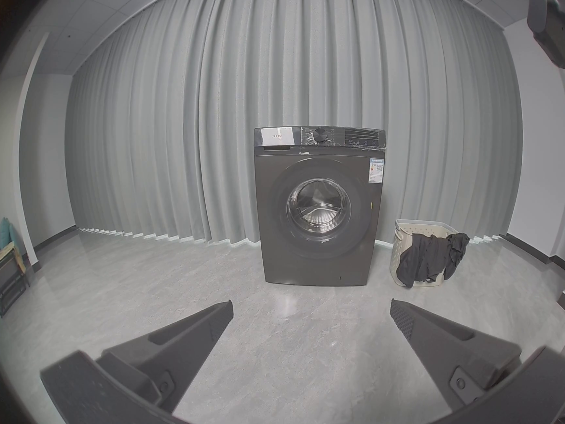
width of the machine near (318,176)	58.5 centimetres
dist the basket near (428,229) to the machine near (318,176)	85.0 centimetres
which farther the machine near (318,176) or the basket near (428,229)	The basket
